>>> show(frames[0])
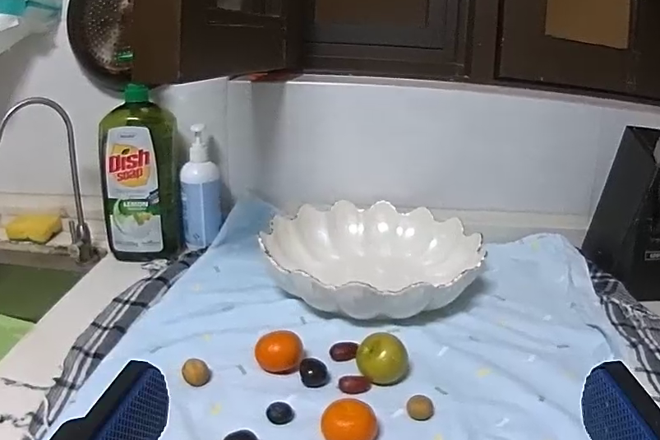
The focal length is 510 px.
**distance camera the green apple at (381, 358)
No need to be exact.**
It's roughly 45 centimetres from the lens.

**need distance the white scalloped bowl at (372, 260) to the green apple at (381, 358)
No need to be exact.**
That's roughly 27 centimetres.

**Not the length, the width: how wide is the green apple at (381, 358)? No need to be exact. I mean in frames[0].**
Maybe 5 centimetres.

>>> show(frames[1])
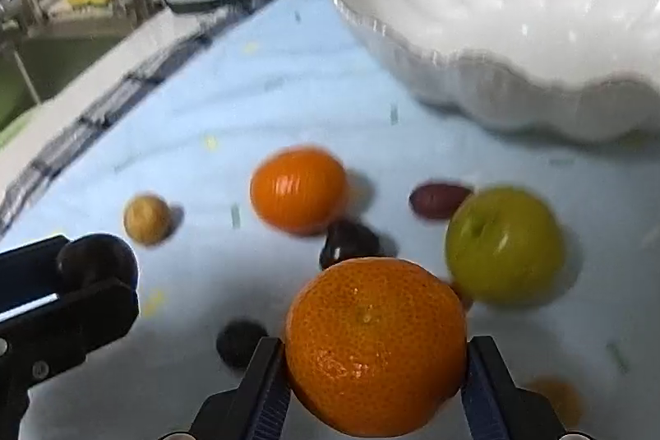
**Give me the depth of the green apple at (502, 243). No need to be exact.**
Around 18 centimetres.

